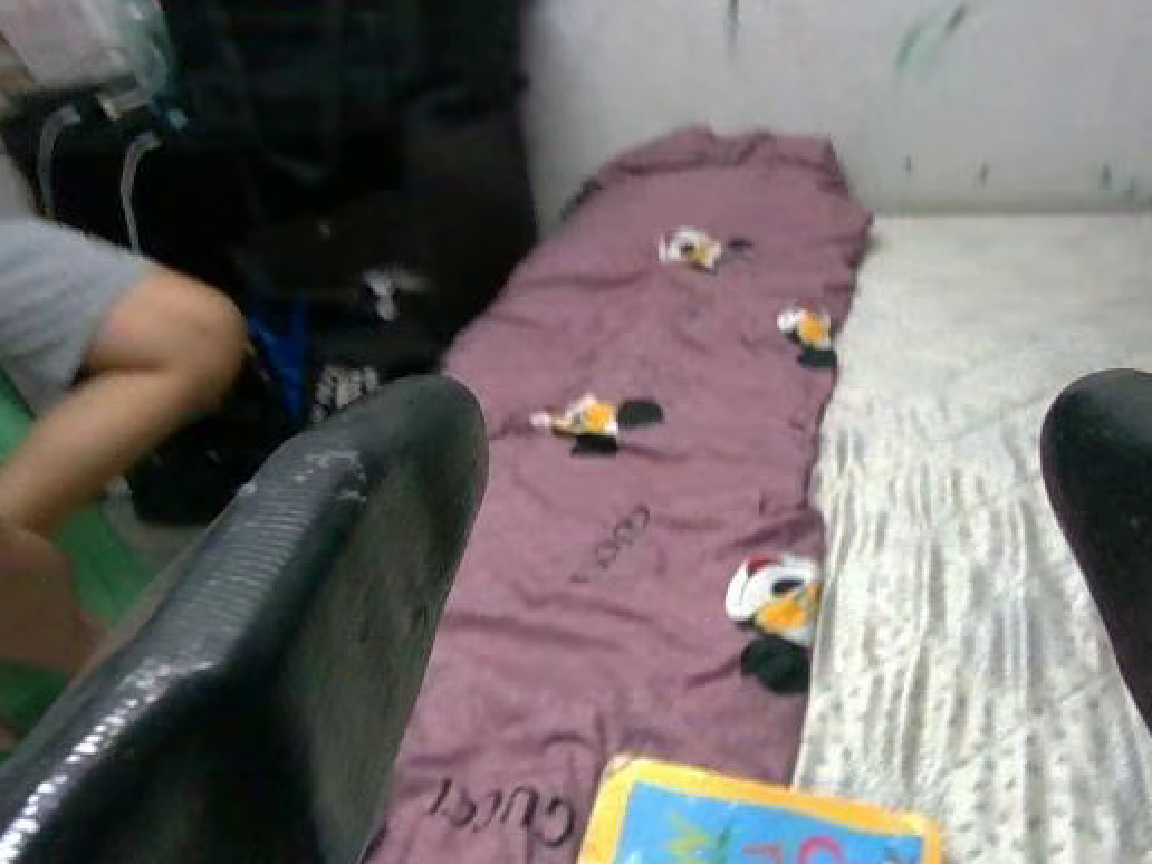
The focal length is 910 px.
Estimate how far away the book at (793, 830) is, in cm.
48.4
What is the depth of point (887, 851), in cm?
47.6
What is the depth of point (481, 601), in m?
0.687
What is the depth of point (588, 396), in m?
0.966
